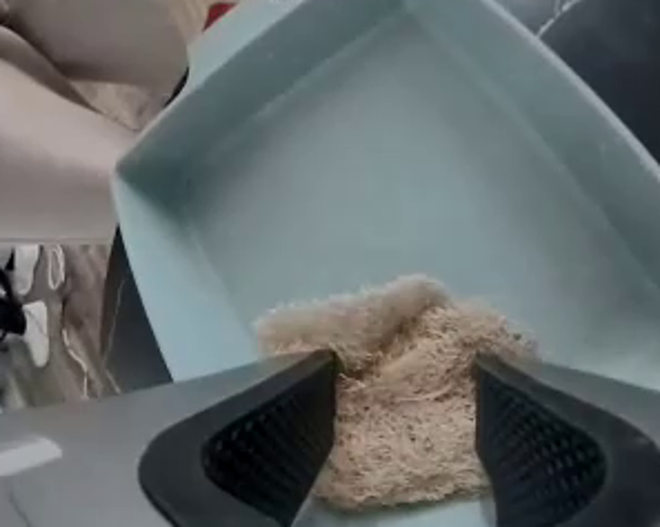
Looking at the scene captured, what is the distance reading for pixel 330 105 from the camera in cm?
13.3

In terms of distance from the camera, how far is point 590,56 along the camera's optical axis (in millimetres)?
95

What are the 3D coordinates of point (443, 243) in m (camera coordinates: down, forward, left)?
(-0.007, 0.117, -0.041)

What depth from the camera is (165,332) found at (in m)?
0.122

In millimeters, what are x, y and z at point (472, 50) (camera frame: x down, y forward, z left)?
(-84, 107, -54)

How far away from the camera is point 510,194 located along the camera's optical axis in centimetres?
10.8

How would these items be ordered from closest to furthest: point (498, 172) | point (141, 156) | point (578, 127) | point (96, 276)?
point (578, 127) → point (498, 172) → point (141, 156) → point (96, 276)

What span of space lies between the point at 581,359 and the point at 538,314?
0.023 meters

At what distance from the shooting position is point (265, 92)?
0.137 metres

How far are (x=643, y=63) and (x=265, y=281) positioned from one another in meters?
0.188

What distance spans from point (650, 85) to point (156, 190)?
8.90 inches

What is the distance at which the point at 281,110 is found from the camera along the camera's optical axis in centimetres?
14.2

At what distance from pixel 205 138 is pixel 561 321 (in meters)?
0.165

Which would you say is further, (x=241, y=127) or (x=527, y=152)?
(x=241, y=127)

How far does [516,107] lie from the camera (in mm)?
105

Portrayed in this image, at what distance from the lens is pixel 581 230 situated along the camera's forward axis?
99 millimetres
